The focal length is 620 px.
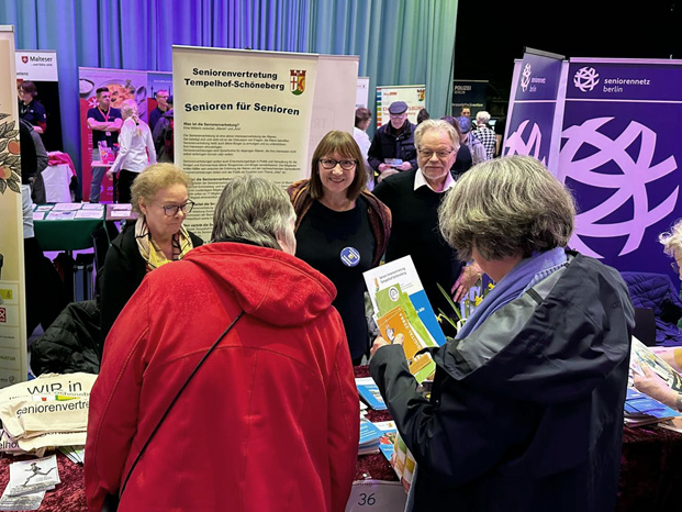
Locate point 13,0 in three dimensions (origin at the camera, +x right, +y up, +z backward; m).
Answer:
(-3.89, 3.03, -7.33)

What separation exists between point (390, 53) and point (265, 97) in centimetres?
635

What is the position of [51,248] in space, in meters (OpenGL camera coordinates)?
(-2.02, 0.05, -4.31)

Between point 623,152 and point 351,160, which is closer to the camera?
point 351,160

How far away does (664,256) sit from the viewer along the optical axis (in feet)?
13.3

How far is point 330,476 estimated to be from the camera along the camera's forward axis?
1387mm

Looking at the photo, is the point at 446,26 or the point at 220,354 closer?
the point at 220,354

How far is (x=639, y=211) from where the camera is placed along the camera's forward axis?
4.00m

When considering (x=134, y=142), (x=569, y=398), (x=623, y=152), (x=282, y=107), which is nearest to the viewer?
(x=569, y=398)

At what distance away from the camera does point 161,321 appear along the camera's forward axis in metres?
1.17

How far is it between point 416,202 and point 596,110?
1.78 m

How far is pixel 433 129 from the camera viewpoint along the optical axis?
9.30 feet

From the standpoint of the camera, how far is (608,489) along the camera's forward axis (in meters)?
1.30

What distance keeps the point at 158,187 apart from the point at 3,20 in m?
6.71

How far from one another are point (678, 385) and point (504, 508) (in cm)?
103

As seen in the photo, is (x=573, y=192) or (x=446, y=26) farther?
(x=446, y=26)

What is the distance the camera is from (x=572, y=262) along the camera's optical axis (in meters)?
1.19

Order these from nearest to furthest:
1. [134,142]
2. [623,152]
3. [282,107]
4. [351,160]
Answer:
[351,160]
[282,107]
[623,152]
[134,142]

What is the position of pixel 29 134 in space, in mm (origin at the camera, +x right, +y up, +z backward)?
(-2320, 902, -4588)

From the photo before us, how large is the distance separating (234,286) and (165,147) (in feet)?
23.9

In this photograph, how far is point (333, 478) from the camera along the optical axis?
1394 mm

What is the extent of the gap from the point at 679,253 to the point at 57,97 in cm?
792

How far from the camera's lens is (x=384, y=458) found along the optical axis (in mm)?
1735
